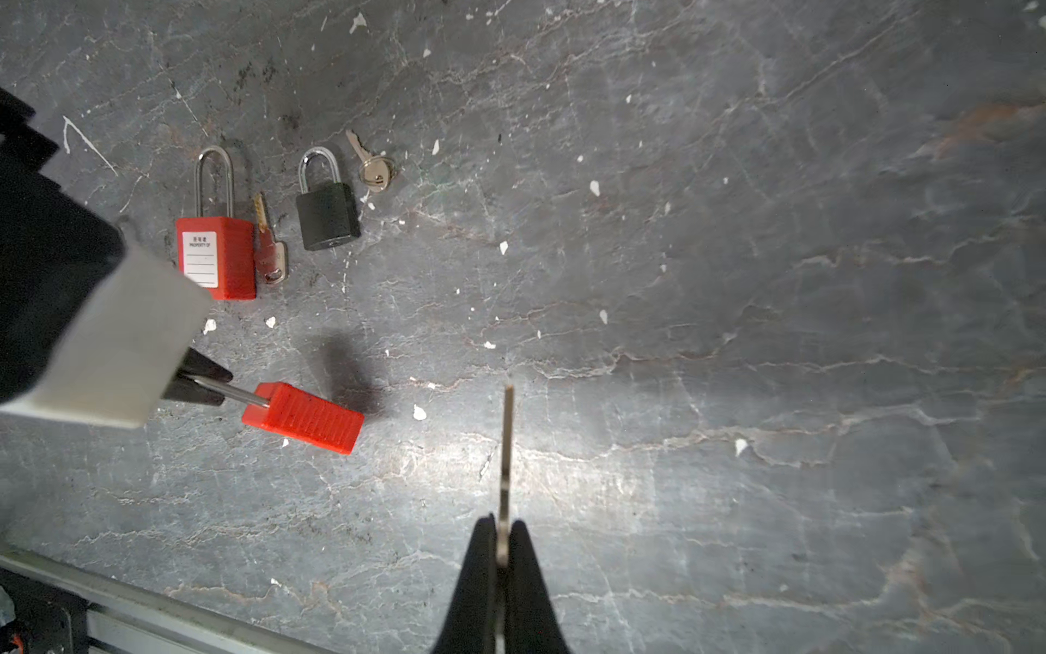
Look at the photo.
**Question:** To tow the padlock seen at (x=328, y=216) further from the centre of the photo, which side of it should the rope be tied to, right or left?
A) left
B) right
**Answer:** A) left

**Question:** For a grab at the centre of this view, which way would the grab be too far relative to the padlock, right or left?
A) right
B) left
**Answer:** A) right

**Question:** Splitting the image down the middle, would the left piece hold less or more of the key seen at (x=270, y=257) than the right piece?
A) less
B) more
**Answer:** B) more

